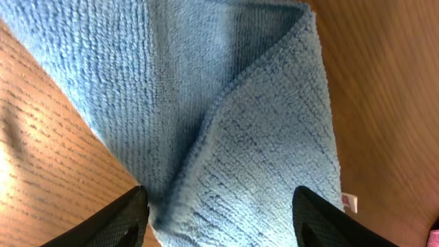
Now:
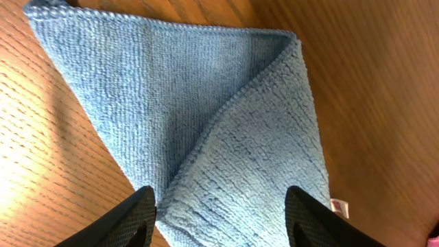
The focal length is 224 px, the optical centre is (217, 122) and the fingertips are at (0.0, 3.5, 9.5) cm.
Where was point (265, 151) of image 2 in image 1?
[273, 142]
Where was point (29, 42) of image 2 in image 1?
out of view
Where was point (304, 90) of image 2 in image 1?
[318, 70]
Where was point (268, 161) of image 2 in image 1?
[275, 153]
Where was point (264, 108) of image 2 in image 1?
[272, 92]
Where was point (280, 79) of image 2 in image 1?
[292, 57]
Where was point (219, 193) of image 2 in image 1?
[221, 190]
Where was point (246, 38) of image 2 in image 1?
[252, 9]
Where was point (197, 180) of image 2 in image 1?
[198, 177]
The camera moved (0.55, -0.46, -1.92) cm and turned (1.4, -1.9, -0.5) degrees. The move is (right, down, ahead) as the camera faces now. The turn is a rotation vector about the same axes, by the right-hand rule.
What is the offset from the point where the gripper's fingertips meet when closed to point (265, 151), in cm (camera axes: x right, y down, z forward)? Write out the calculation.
Same point in image 1: (273, 142)
Lens distortion: small
Corrected for the turn = (273, 142) rotated by (-1.4, 1.9, 0.5) degrees = (281, 148)
Parallax in x = 281 - 265 = 16 px
Pixels from centre = 281 - 217 = 64 px
Depth = (focal length * move right - pixels from centre * move ahead) / parallax = (224 * 0.55 - 64 * (-1.92)) / 16 = (123.2 - (-122.88)) / 16 = 246.08 / 16 = 15.4 cm
Right of the camera = (x - centre x) * depth / focal length = (265 - 217) * 15.4 / 224 = 3.3 cm
Down from the camera = (y - centre y) * depth / focal length = (151 - 122) * 15.4 / 224 = 2.0 cm
From the fingertips = (right, down, depth) - fingertips = (3.3, 2.0, 15.4) - (0.0, 3.5, 9.5) = (3.3, -1.5, 5.9) cm
Between the fingers? no
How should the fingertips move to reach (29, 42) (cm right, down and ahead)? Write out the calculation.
Same point in image 1: out of view, so can't triangulate
Depth by eye: about 10.6 cm
Right of the camera: about -9.1 cm
Down from the camera: about -3.8 cm
From the fingertips = (right, down, depth) - fingertips = (-9.1, -3.8, 10.6) - (0.0, 3.5, 9.5) = (-9.1, -7.3, 1.1) cm
Between the fingers? no
